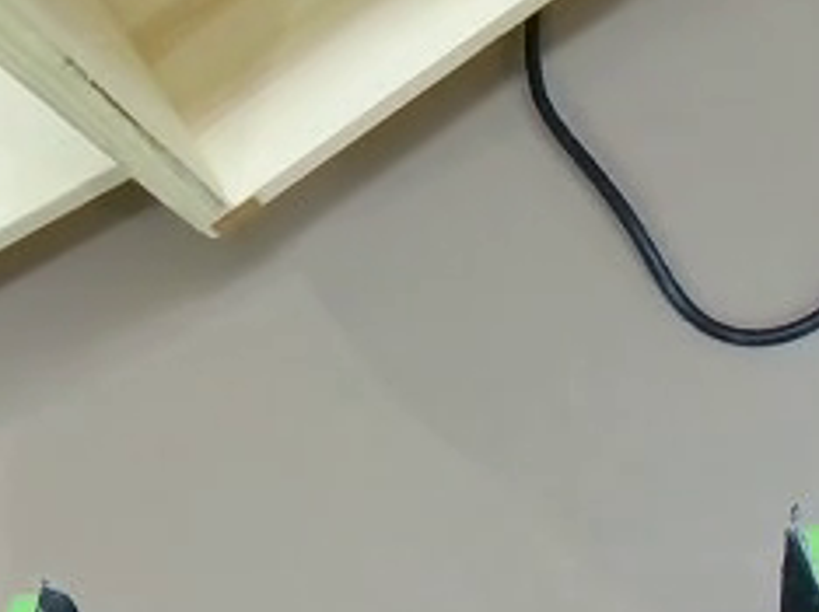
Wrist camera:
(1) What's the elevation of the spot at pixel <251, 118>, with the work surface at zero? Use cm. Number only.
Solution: 6.6
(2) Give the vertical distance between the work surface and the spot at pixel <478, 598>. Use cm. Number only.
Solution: 0.0
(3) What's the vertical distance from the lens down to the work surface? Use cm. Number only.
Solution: 51.4
